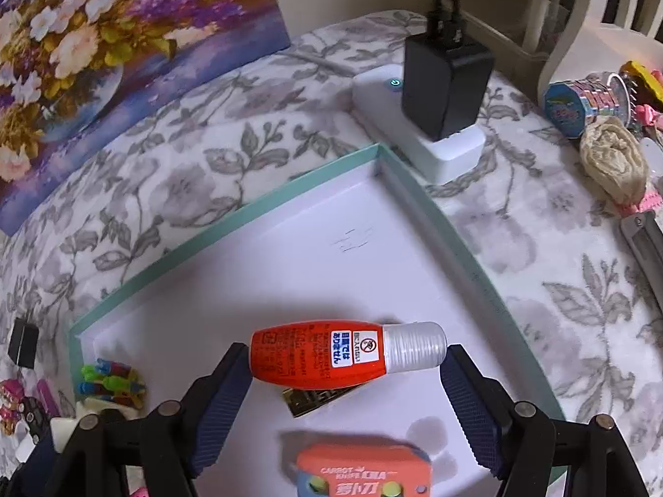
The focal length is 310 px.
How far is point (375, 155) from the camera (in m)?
0.193
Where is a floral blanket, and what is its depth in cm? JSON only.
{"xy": [537, 223], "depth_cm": 18.5}
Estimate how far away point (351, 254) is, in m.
0.192
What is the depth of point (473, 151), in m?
0.187
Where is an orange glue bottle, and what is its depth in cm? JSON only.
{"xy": [317, 355], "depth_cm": 10.4}
